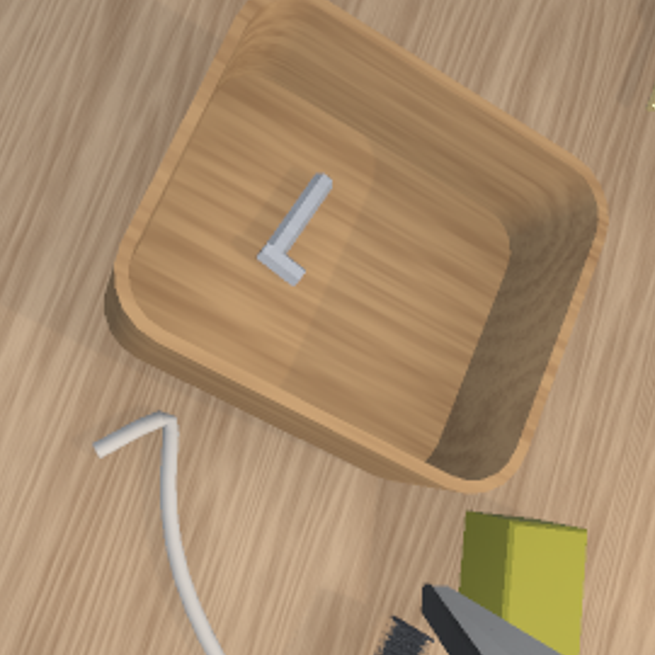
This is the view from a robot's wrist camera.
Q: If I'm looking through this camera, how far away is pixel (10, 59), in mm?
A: around 204 millimeters
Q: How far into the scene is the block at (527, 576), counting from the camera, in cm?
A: around 22.2 centimeters
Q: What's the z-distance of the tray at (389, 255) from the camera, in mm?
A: around 246 millimeters
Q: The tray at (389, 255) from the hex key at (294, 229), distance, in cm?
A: around 4.0 centimeters
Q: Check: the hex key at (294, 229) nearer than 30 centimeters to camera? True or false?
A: true
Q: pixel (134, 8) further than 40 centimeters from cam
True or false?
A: false
